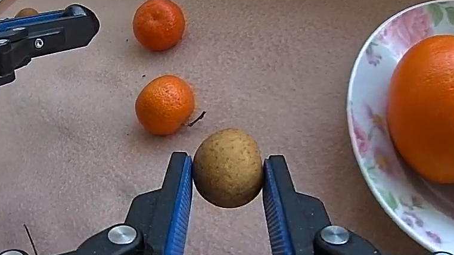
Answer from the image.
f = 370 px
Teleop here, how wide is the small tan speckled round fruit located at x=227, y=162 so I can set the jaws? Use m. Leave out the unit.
0.023
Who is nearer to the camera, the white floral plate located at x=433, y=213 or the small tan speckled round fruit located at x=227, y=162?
small tan speckled round fruit
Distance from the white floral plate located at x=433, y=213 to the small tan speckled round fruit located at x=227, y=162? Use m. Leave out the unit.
0.110
